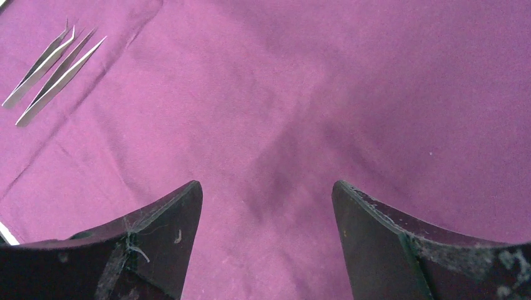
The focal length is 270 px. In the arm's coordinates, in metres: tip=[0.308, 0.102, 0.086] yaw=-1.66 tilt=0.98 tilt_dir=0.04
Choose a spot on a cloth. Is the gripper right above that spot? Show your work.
Cloth: pixel (266, 98)
Spot straight below the gripper: (285, 183)
Offset right in the image ≈ -0.016 m
Offset up in the image ≈ 0.073 m
Image right, in the arm's axes = (cos(yaw), sin(yaw)) = (cos(-1.66), sin(-1.66)) = (-0.089, -0.996)
Image up, in the arm's axes = (-sin(yaw), cos(yaw)) = (0.996, -0.089)
Move = offset right × image right + offset up × image up = -0.016 × (-0.089, -0.996) + 0.073 × (0.996, -0.089) = (0.074, 0.009) m
Goal = tip + move = (0.308, 0.102) + (0.074, 0.009) = (0.382, 0.111) m
Distance to move = √(0.074² + 0.009²) = 0.075 m
Lined up (within 0.02 m)? 0.075 ≥ 0.02, so no
